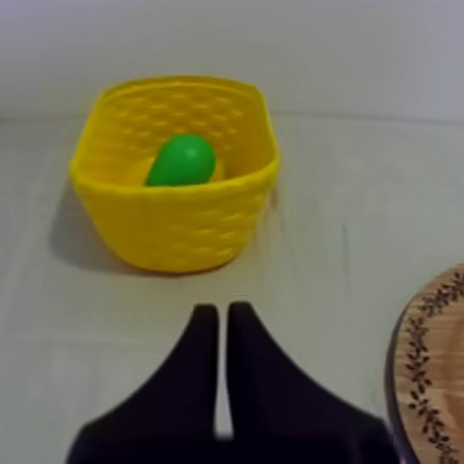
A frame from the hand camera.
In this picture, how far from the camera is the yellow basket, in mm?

422 millimetres

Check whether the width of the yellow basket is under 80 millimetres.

no

